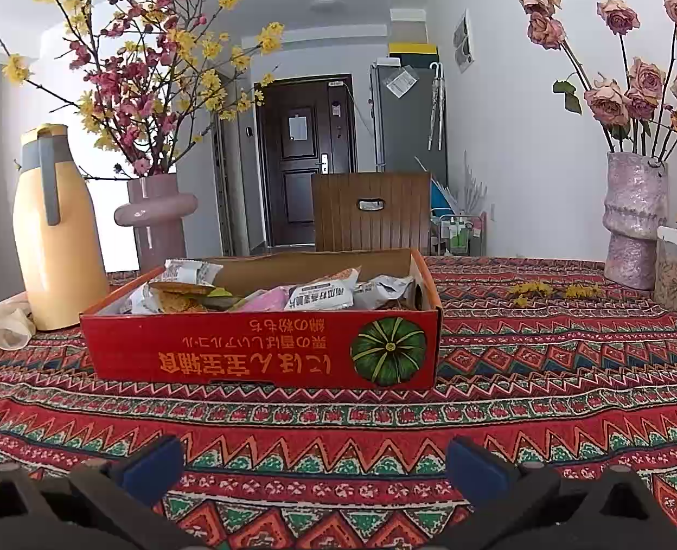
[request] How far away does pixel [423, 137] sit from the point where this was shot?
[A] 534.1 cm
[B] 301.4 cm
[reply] B
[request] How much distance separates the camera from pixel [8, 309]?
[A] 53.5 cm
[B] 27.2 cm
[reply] A
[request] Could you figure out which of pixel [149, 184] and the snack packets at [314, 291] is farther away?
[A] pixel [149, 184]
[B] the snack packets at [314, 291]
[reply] A
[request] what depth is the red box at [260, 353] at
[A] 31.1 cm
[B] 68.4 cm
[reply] A
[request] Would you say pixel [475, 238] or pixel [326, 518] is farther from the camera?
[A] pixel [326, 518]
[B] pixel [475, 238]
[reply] B
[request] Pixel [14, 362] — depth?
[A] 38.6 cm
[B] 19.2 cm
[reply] A
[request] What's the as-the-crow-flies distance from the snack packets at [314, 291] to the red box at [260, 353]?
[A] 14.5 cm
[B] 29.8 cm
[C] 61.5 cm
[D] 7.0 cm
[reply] D
